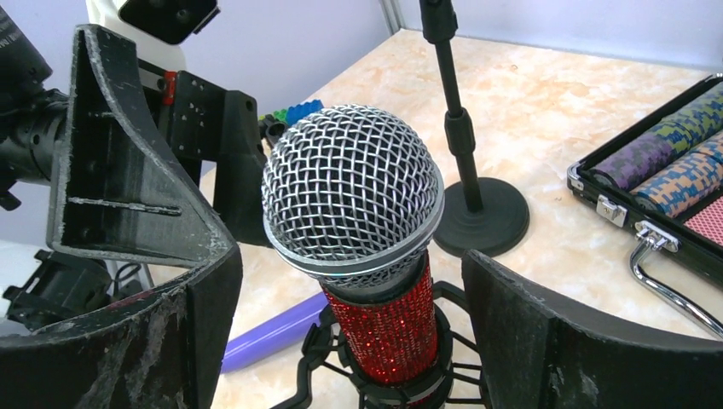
Query: remaining fingertip advance to the purple microphone seen at (x=282, y=331) (mm)? Write numbers in words.
Result: sixty-five millimetres
Query: How much space is there between your fingertips and the glittery red microphone seen at (x=352, y=187) (mm)? Write numbers in words.
Result: sixty-five millimetres
Query: I'm aiming for the purple microphone seen at (x=282, y=331): left or right from here?
Result: left
